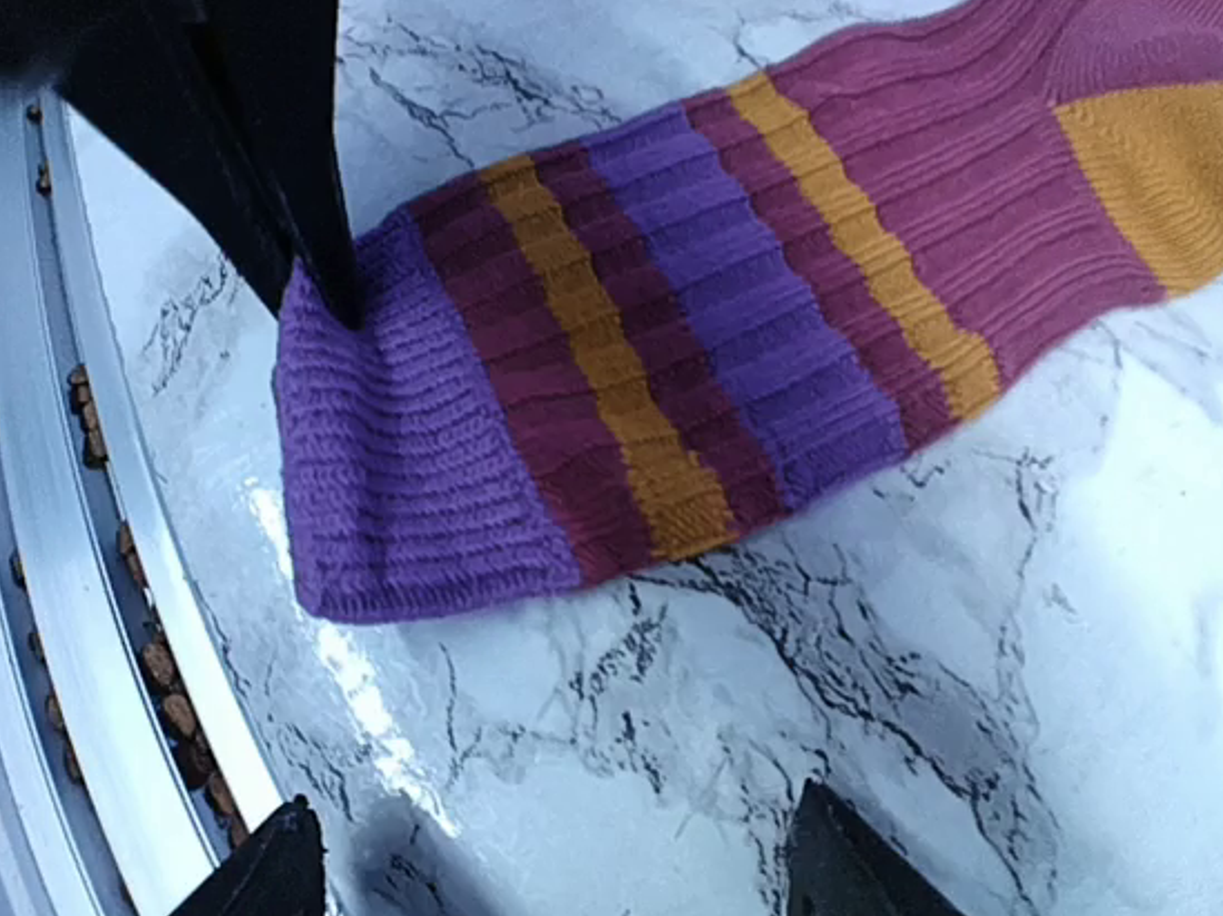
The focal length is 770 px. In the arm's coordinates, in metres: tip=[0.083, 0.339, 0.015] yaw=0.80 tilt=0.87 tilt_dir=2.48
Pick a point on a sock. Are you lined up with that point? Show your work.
Sock: pixel (647, 333)
Going straight down, the gripper lands at: (559, 834)
Error right in the picture ≈ 0.017 m
Error up in the picture ≈ 0.078 m
Picture right, in the arm's axes = (cos(yaw), sin(yaw)) = (cos(0.80), sin(0.80)) = (0.697, 0.717)
Picture up, in the arm's axes = (-sin(yaw), cos(yaw)) = (-0.717, 0.697)
Move = error right * picture right + error up * picture up = 0.017 * (0.697, 0.717) + 0.078 * (-0.717, 0.697) = (-0.044, 0.067) m
New position = tip + move = (0.083, 0.339) + (-0.044, 0.067) = (0.039, 0.406) m
Length of the move = sqrt((-0.044)^2 + 0.067^2) = 0.080 m
Lined up (within 0.02 m)? 0.080 >= 0.02, so no
